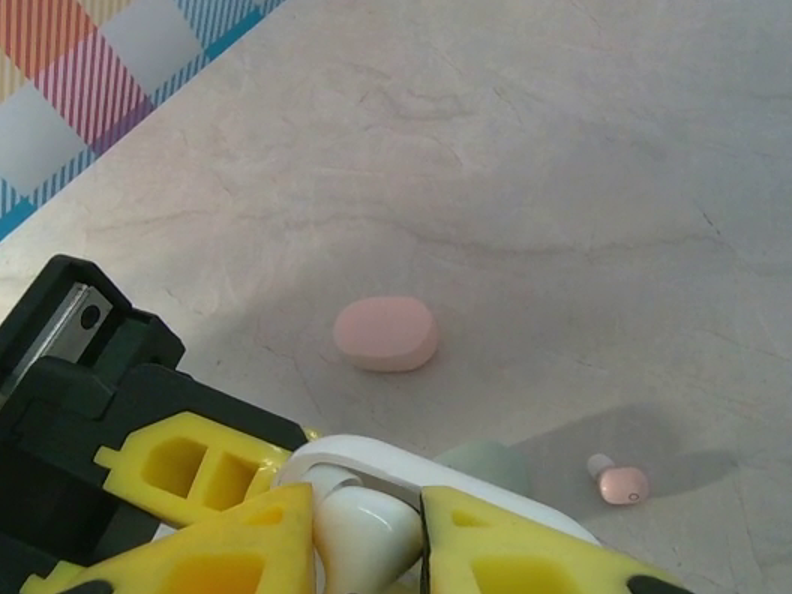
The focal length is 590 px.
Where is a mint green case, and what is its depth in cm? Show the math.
Location: (486, 464)
Endpoints: (454, 447), (529, 476)
Span in pixels = √((529 − 454)² + (476 − 447)²) = 80 px
Real span ≈ 3.6 cm
Depth = focal length × real span / span in pixels = 590 × 3.6 / 80 = 26.6 cm
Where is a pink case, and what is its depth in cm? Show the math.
Location: (386, 335)
Endpoints: (333, 334), (438, 334)
Span in pixels = 438 − 333 = 105 px
Real span ≈ 6.1 cm
Depth = focal length × real span / span in pixels = 590 × 6.1 / 105 = 34.3 cm
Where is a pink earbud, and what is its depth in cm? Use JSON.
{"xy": [621, 483], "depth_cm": 26.2}
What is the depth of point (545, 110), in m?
0.428
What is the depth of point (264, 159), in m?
0.504
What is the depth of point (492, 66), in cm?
47.6
